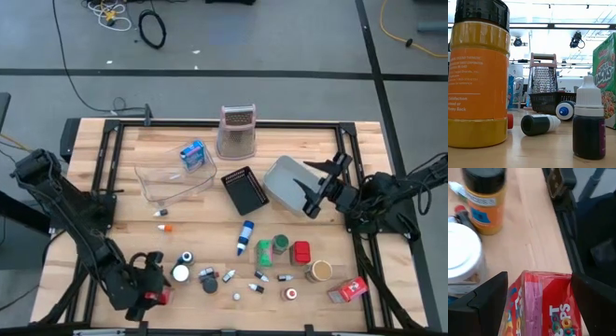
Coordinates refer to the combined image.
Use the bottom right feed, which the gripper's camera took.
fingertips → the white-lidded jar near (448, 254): 2.8 inches
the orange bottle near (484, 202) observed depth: 6.6 inches
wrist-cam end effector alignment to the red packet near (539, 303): left by 0.1 inches, down by 0.3 inches
